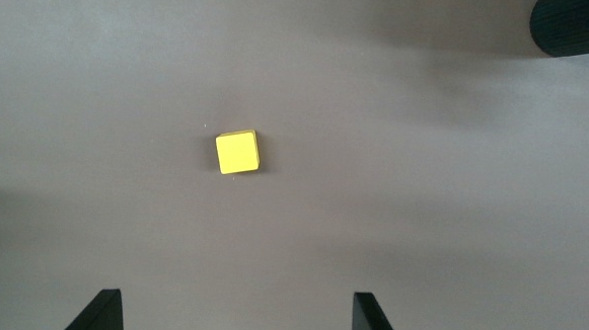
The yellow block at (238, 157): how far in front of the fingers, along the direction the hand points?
around 13.9 in
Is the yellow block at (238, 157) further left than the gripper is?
yep
